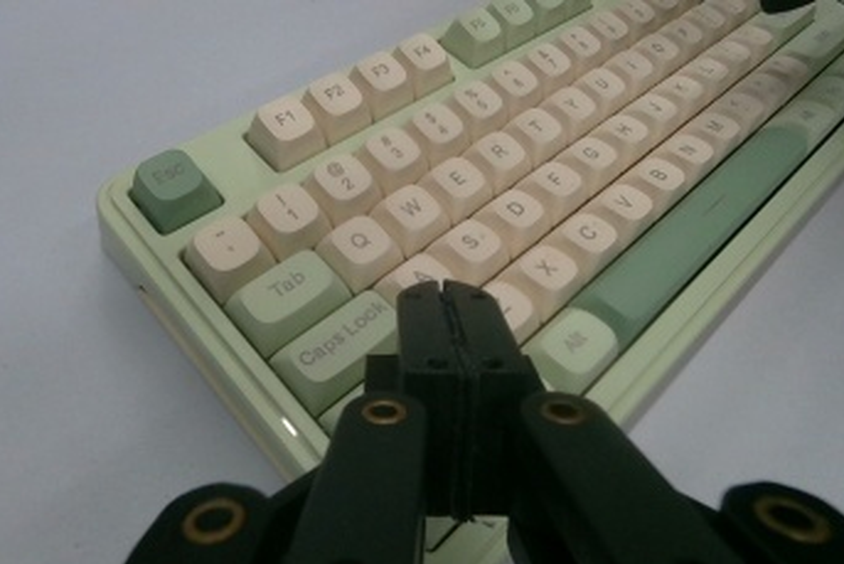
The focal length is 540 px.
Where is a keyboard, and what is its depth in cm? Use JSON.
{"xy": [577, 153], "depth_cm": 16.8}
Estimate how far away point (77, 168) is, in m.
0.194
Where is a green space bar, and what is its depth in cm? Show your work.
Location: (643, 279)
Edges: (674, 209), (714, 249)
Size in the image = √((714 - 674)² + (249 - 209)²) = 57 px
True size ≈ 1.6 cm
Distance from the camera = focal length × true size / size in the image = 540 × 1.6 / 57 = 15.2 cm
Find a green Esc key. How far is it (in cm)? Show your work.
Location: (175, 195)
Edges: (147, 161), (192, 217)
Size in the image = √((192 - 147)² + (217 - 161)²) = 72 px
True size ≈ 1.8 cm
Distance from the camera = focal length × true size / size in the image = 540 × 1.8 / 72 = 13.5 cm
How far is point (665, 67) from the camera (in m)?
0.202
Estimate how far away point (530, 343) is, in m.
0.133
